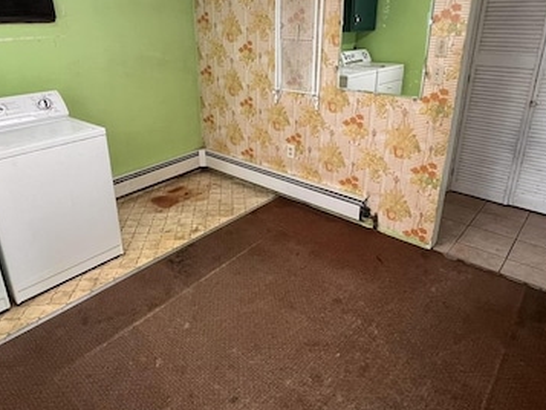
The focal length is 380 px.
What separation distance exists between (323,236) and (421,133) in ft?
3.17

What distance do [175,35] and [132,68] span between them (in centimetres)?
52

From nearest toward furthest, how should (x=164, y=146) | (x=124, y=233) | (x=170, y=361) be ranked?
(x=170, y=361) → (x=124, y=233) → (x=164, y=146)

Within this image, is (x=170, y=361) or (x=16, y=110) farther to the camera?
(x=16, y=110)

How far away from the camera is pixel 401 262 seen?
2.54 meters

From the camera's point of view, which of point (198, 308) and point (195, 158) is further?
point (195, 158)

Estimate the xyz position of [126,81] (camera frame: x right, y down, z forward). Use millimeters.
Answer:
(-1225, -1030, 2954)

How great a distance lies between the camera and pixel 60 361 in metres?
1.82

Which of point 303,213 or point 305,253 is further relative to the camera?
point 303,213

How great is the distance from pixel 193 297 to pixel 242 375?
57 centimetres

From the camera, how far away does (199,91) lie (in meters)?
3.60

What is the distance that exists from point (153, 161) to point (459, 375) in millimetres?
2745

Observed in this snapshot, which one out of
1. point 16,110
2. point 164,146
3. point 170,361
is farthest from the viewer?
point 164,146

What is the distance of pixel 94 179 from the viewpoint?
7.17 ft

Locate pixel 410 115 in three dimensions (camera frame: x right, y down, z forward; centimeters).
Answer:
(86, -59, 241)

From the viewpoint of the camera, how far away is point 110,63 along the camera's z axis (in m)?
2.80

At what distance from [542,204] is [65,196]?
3396mm

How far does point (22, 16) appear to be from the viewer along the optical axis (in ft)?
7.27

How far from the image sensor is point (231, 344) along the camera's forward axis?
1.94 meters

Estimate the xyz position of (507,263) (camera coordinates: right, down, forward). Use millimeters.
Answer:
(1454, 342, 2541)

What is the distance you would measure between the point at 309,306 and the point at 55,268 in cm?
148

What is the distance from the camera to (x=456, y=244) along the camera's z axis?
8.95 feet

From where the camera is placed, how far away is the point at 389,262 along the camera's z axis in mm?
2544
